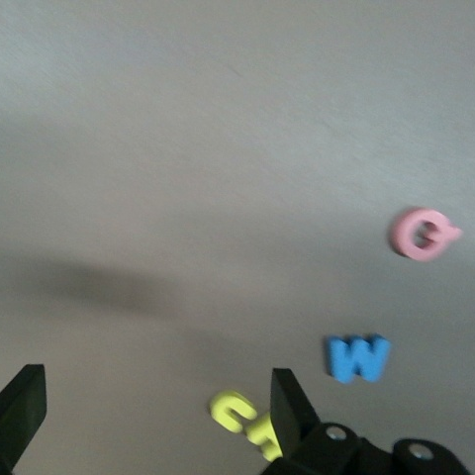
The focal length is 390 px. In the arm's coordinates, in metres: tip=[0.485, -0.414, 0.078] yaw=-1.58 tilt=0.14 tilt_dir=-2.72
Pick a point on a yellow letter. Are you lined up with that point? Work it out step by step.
Yellow letter: at (230, 401)
Spot straight below the gripper: (159, 310)
Gap right in the image ≈ 0.046 m
Gap up in the image ≈ -0.066 m
Image right, in the arm's axes = (cos(yaw), sin(yaw)) = (cos(-1.58), sin(-1.58)) = (-0.009, -1.000)
Image up, in the arm's axes = (-sin(yaw), cos(yaw)) = (1.000, -0.009)
Move = gap right × image right + gap up × image up = 0.046 × (-0.009, -1.000) + (-0.066) × (1.000, -0.009) = (-0.066, -0.045) m
New position = tip + move = (0.485, -0.414) + (-0.066, -0.045) = (0.419, -0.459) m
Length of the move = √((-0.066)² + (-0.045)²) = 0.080 m
Lined up (within 0.02 m)? 0.080 ≥ 0.02, so no
